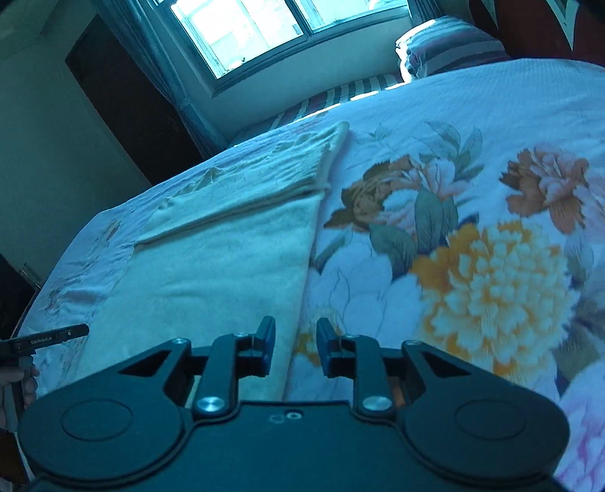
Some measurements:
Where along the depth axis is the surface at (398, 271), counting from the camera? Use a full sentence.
Along the camera's viewing axis, the surface at (398, 271) is 7.1 in out.
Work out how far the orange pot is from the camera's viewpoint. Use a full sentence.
I can't spot any orange pot.
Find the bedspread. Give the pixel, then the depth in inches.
(472, 189), 7.7 in
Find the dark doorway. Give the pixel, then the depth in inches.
(132, 94), 74.6 in
